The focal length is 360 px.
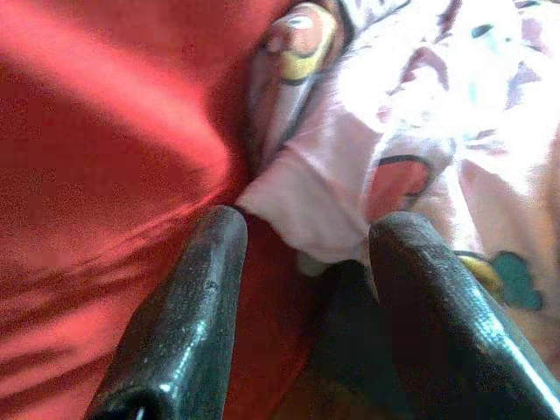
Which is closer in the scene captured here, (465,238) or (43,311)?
(43,311)

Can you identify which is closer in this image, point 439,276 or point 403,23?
point 439,276

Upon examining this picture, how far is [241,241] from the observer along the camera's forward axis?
0.300ft

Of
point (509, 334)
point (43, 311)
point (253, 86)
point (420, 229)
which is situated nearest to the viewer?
point (509, 334)

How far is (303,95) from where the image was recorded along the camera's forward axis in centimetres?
21.2

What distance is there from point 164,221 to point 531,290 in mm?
218

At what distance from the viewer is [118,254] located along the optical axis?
18.6cm

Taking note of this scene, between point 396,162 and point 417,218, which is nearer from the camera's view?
point 417,218

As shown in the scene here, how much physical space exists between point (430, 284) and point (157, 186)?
14.7 centimetres

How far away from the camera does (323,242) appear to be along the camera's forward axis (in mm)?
242

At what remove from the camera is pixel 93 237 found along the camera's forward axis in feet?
0.544

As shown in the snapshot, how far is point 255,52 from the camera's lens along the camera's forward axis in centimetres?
19.8

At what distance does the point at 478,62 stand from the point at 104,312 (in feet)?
1.068

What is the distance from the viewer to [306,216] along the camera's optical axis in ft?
0.748

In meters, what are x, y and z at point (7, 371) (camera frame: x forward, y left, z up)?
(0.168, 0.133, -0.079)

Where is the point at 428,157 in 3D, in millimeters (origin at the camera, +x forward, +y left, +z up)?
(226, -96, 34)

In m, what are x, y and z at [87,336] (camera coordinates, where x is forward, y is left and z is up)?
(0.201, 0.113, -0.074)

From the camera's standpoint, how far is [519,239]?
212 mm

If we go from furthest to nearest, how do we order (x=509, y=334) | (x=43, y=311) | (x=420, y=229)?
(x=43, y=311), (x=420, y=229), (x=509, y=334)

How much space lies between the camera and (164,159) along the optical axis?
17.2 centimetres

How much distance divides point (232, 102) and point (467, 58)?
19.7cm

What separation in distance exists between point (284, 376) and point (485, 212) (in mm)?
390

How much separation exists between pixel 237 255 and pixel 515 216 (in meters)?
0.207
